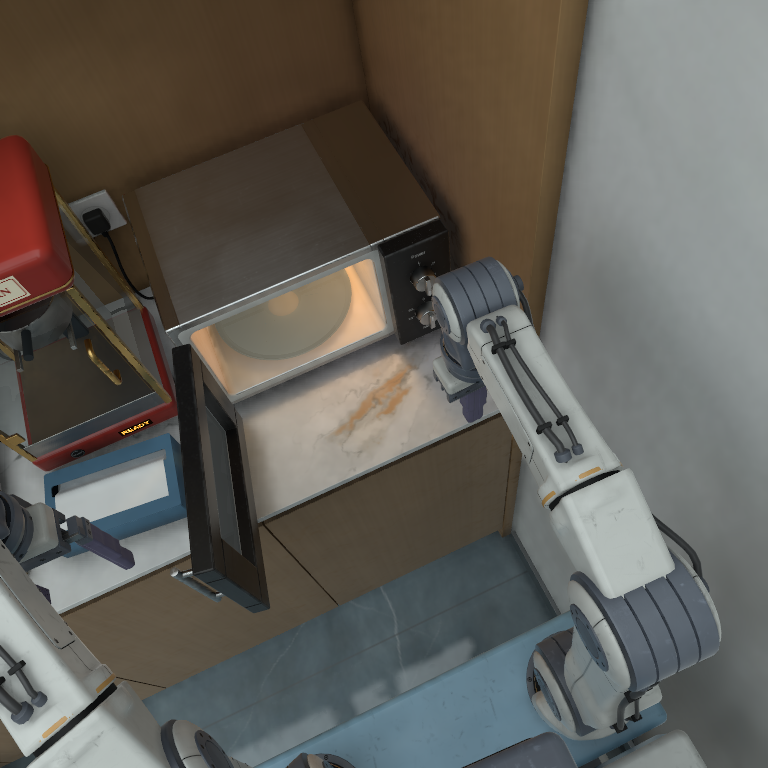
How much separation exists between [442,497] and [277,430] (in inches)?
16.45

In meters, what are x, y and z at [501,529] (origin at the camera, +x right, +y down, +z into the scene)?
(0.328, 0.406, 1.856)

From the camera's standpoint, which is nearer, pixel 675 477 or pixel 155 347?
pixel 675 477

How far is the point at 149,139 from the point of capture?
3.739 ft

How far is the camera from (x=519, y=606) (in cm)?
180.9

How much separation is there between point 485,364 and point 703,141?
236 mm

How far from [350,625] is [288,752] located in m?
0.971

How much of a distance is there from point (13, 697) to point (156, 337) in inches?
35.82

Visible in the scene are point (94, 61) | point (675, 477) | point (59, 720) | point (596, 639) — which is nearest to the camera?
point (59, 720)

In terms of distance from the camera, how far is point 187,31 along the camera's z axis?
3.360 feet

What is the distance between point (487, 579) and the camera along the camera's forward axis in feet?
6.083

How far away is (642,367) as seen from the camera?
2.448 feet

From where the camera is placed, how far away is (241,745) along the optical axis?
1.728 m

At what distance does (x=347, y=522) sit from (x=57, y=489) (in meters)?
0.528

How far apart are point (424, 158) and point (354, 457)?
51.3 centimetres

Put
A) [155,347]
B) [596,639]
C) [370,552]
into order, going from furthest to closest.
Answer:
[370,552] → [155,347] → [596,639]

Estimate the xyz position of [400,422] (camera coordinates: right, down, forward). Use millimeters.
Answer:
(29, 68, 1176)

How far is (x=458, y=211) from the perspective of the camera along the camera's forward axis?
1033 millimetres

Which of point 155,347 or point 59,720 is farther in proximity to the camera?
point 155,347

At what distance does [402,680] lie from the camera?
69.12 inches

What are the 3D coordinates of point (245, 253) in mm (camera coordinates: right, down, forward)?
(-219, -206, 1053)

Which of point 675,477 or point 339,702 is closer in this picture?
point 675,477

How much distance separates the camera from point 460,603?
1.832 metres
